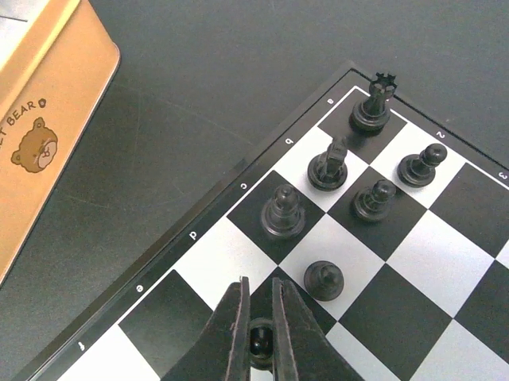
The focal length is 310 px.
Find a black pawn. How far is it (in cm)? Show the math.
Location: (416, 168)
Edge pixels: (400, 178), (446, 156)
Span in the image = √((446 - 400)² + (178 - 156)²) = 51 px
True span ≈ 2.1 cm
Depth = focal length · true span / span in the image = 310 · 2.1 / 51 = 12.8 cm
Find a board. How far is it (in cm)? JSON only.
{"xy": [419, 311], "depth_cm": 12.1}
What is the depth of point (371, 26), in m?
0.195
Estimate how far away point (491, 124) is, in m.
0.165
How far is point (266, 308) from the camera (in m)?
0.125
